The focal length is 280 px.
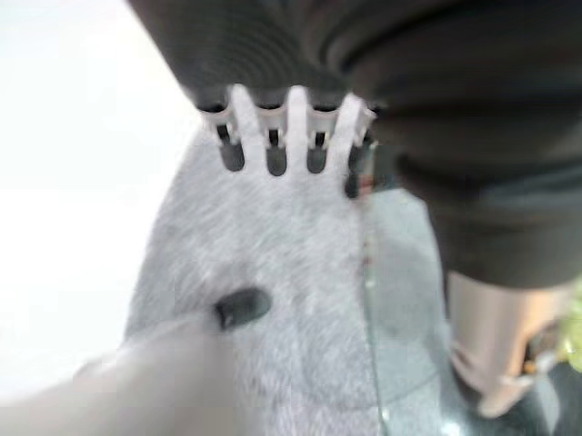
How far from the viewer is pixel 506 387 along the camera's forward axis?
7.70 inches

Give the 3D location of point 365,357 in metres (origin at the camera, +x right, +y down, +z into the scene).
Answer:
(0.147, 0.278, 0.630)

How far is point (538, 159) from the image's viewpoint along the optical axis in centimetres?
5.4

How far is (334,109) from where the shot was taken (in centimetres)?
21.7

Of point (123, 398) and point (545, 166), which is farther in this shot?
point (123, 398)

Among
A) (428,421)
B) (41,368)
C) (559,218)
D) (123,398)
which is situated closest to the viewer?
(559,218)

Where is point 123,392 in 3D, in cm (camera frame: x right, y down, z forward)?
(-9.3, 8.5, 14.8)

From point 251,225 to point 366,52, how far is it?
0.618m

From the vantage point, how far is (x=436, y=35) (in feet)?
0.138

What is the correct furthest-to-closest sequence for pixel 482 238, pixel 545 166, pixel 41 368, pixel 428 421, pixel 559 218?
1. pixel 41 368
2. pixel 428 421
3. pixel 482 238
4. pixel 559 218
5. pixel 545 166

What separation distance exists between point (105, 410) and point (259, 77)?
15.7 centimetres

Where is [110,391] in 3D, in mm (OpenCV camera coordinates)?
(-96, 81, 143)

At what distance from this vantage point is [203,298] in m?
0.605

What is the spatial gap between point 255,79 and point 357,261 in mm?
629

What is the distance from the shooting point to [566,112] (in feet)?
0.193

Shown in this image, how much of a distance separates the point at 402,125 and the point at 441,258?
3.57 inches

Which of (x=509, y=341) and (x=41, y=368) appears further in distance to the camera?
(x=41, y=368)

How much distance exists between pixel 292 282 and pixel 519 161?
1.979ft

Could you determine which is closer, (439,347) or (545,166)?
(545,166)

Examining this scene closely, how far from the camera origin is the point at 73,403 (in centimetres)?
12.4

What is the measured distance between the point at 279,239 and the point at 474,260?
0.552 metres

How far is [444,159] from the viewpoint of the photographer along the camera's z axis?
0.198 ft

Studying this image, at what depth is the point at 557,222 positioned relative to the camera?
0.302 feet
